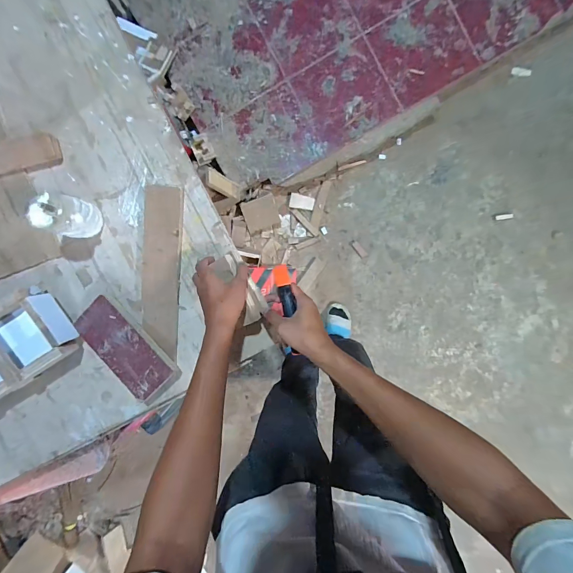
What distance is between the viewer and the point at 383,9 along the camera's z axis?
104.9cm

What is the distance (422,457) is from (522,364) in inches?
49.52

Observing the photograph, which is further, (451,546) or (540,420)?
(540,420)

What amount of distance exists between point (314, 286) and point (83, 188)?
34.33 inches

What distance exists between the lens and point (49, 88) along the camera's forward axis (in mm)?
533

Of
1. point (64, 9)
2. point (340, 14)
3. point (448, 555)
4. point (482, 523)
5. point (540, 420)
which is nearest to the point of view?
point (482, 523)

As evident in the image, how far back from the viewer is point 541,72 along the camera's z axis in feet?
3.751

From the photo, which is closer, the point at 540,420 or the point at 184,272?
the point at 184,272

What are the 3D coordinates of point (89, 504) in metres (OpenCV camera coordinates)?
(-0.841, 0.926, 1.272)

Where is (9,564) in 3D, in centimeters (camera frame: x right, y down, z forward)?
(-111.9, 112.1, 119.4)

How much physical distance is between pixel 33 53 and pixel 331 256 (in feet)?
3.272

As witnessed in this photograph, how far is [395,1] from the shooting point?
3.418 ft

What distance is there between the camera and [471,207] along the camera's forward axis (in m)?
1.243

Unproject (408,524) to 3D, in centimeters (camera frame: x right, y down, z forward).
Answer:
(17.1, 33.5, 43.5)

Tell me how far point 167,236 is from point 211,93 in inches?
31.67

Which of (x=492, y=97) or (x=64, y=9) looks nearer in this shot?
(x=64, y=9)

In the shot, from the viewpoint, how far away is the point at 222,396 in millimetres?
412

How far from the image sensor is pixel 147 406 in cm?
58.6

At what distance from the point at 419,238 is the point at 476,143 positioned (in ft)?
1.276

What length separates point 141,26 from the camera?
41.80 inches

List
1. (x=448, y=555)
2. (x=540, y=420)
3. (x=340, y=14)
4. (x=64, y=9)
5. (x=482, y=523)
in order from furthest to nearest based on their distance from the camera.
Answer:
(x=540, y=420) → (x=340, y=14) → (x=64, y=9) → (x=448, y=555) → (x=482, y=523)

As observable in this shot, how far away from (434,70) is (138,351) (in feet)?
4.134

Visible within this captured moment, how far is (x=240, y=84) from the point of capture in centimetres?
108.0
